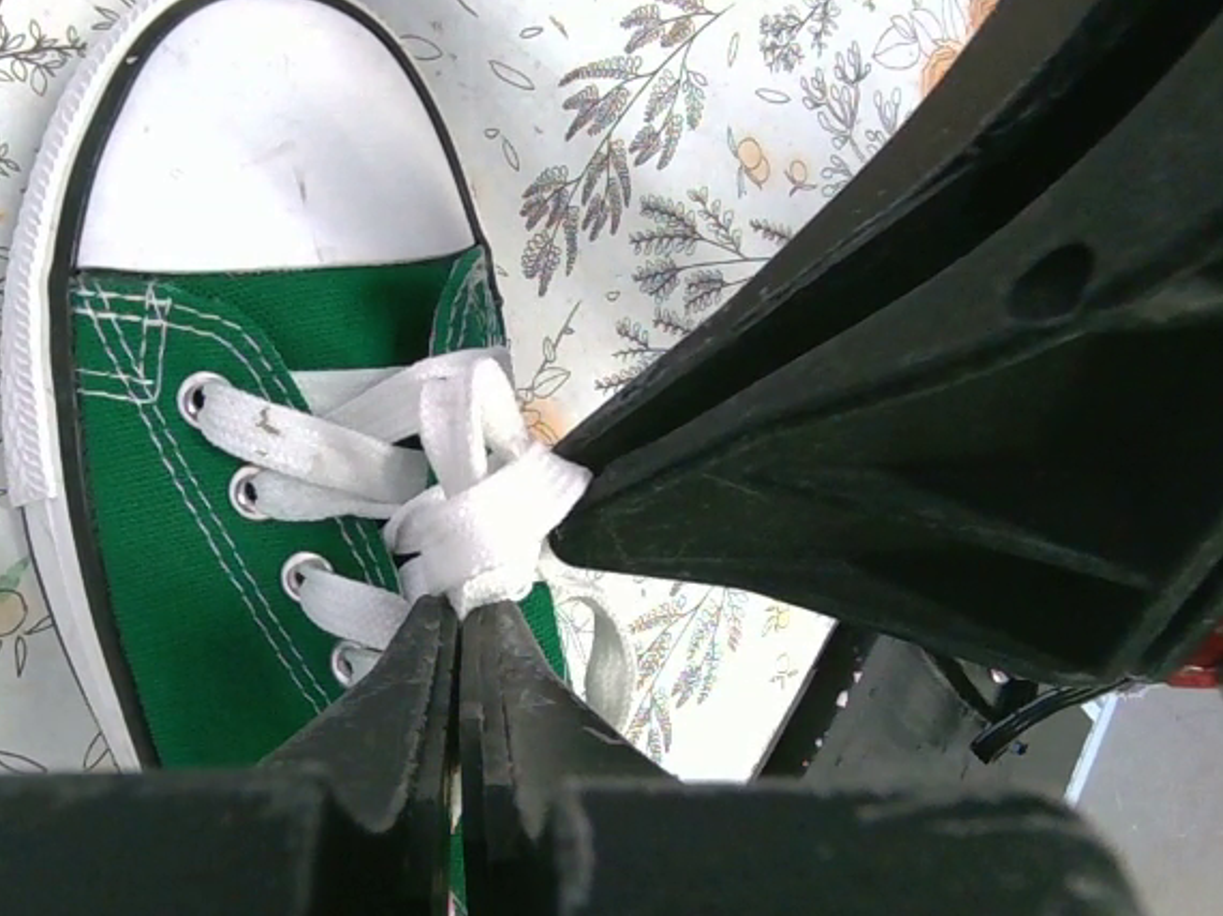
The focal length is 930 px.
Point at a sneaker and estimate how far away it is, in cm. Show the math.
Position in the image: (256, 331)
Edge pixels: (7, 448), (492, 283)
Apparent size = sqrt((492 - 7)**2 + (448 - 283)**2) = 512 px
Real size ~ 8.8 cm
Distance = focal length * real size / apparent size = 930 * 8.8 / 512 = 16.0 cm
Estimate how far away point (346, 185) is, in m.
0.155
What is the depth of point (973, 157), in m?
0.105
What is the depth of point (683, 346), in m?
0.136
